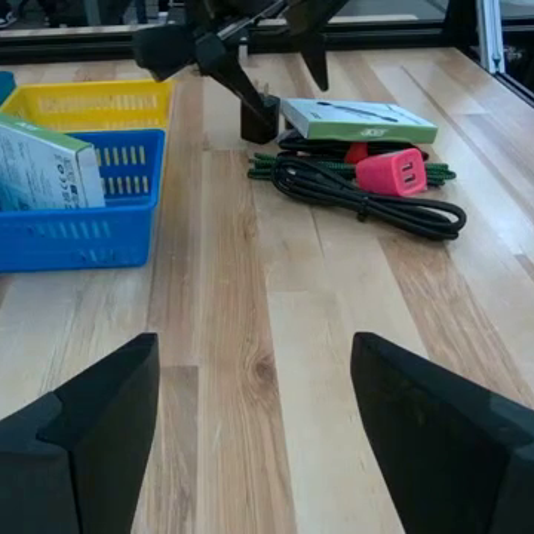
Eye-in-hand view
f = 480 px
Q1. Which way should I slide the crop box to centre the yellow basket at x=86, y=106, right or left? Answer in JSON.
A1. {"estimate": "left"}

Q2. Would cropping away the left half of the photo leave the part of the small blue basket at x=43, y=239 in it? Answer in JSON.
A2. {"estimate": "no"}

